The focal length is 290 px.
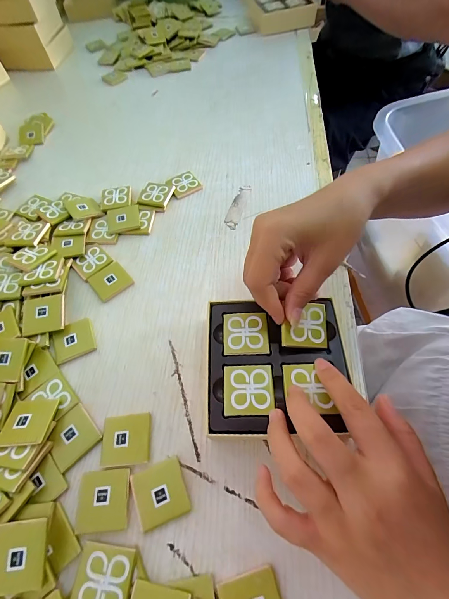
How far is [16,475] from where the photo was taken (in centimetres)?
20.8

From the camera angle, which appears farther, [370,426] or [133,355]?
[133,355]

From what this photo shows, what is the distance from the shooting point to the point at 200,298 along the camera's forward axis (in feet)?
0.964

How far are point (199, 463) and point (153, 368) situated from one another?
0.281 ft

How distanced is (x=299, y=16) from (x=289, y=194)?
1.544 feet

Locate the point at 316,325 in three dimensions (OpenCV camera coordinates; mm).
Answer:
(72, 20, 230)

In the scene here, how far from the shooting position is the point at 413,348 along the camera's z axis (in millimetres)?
378

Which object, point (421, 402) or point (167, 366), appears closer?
point (167, 366)

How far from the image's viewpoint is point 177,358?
26.4 centimetres

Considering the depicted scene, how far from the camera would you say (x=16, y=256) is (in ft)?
0.994

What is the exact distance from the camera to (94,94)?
0.485m

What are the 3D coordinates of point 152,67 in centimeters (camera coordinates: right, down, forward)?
(-13.2, -42.2, 52.8)

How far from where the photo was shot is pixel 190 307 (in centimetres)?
29.0

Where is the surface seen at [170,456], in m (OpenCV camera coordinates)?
(-0.041, 0.119, 0.224)

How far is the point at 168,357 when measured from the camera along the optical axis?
0.264 meters

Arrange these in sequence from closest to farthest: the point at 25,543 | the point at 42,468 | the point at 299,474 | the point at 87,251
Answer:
1. the point at 299,474
2. the point at 25,543
3. the point at 42,468
4. the point at 87,251

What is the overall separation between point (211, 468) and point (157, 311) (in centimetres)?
14.5

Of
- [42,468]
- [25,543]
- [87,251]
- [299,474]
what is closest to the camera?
[299,474]

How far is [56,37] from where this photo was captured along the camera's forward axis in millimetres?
569

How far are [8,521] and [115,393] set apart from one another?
10.1 cm

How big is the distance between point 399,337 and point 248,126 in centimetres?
38.0

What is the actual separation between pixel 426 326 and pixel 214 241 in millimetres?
304

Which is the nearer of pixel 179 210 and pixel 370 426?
pixel 370 426
